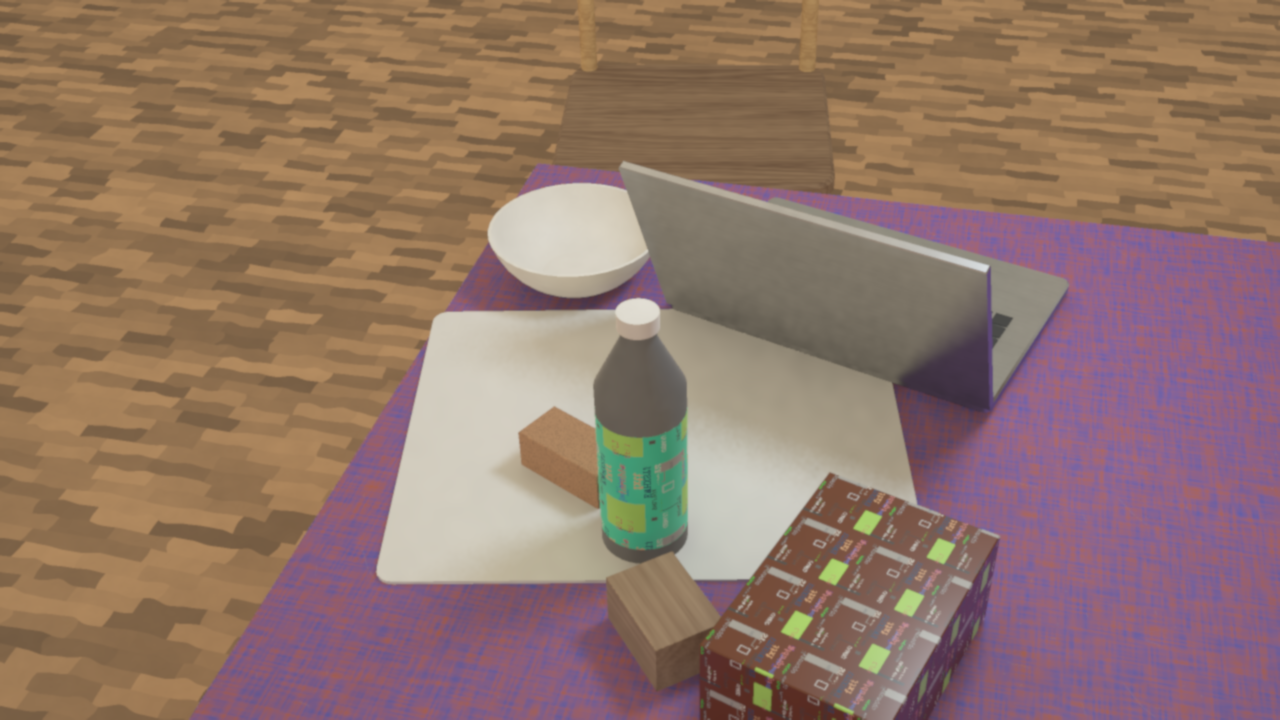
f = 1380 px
What's the distance to the bowl at column 570, row 239 from the camera position?
(A) 18.6 in (B) 31.8 in (C) 10.9 in (D) 54.4 in
(D) 54.4 in

Depth to the bottle at column 641, row 440, please.
(A) 12.5 in (B) 37.8 in (C) 21.7 in (D) 7.2 in
(B) 37.8 in

Please tell me the depth of pixel column 423, row 676 as seen from the camera.
(A) 37.7 in (B) 73.7 in
(A) 37.7 in

